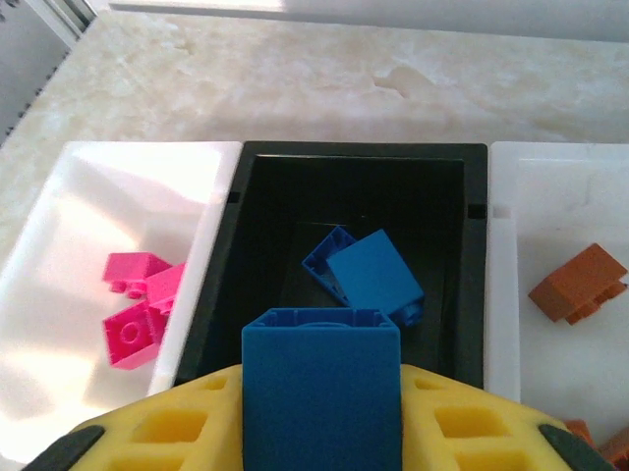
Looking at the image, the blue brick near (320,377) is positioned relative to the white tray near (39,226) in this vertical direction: down.
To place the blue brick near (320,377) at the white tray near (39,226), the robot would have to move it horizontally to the left in the image.
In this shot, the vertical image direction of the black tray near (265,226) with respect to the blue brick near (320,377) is up.
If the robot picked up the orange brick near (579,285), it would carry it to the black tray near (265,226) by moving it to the left in the frame.
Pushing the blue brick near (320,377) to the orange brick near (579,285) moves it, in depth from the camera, farther
